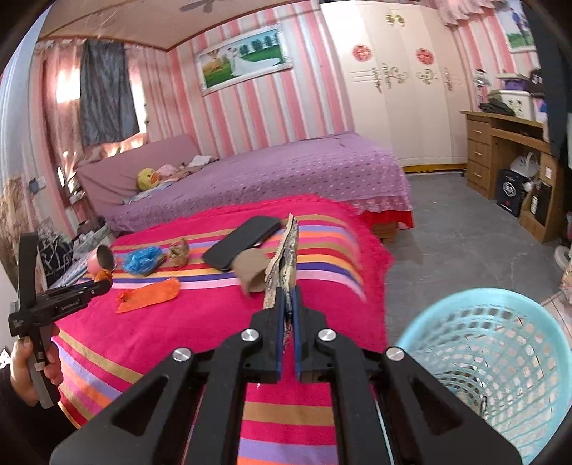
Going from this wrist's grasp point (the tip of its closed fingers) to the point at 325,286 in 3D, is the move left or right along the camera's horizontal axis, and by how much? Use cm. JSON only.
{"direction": "right", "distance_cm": 4.7}

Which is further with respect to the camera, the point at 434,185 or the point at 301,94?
the point at 301,94

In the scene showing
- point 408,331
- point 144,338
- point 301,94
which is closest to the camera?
point 408,331

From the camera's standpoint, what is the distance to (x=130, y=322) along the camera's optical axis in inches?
10.23

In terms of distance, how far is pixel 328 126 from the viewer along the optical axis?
259.4 cm

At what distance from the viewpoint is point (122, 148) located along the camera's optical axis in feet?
5.561

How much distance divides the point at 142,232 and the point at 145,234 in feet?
0.120

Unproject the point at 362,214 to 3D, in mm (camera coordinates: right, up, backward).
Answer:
(370, 101, -1031)

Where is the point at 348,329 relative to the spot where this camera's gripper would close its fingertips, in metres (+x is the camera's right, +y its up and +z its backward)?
(0.064, -0.062, -0.081)

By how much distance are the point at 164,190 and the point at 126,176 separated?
0.569m

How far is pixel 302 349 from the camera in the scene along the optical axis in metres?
0.072

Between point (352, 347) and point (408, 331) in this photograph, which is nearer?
point (352, 347)

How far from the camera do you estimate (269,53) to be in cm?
215.6

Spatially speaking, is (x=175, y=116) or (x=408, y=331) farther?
(x=175, y=116)

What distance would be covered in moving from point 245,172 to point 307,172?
1.475 ft

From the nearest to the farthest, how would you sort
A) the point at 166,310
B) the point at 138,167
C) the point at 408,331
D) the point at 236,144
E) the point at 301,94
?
the point at 408,331
the point at 166,310
the point at 138,167
the point at 301,94
the point at 236,144

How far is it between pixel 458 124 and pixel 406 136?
0.738 metres

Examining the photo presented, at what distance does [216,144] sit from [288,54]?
164.8cm

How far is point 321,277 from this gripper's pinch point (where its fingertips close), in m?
0.155

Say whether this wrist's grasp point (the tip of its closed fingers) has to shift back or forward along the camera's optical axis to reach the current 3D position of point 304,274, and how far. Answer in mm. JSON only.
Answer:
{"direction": "forward", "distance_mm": 154}

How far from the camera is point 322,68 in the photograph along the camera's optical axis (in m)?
2.201

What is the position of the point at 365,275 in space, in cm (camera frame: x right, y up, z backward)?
(13.2, -6.8, -34.9)

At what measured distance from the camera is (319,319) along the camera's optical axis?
3.54 inches

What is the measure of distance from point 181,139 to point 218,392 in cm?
331.3

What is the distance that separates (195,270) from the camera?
0.358 meters

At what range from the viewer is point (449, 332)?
0.202m

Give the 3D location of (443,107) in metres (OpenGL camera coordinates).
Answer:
(1.733, 1.412, -1.667)
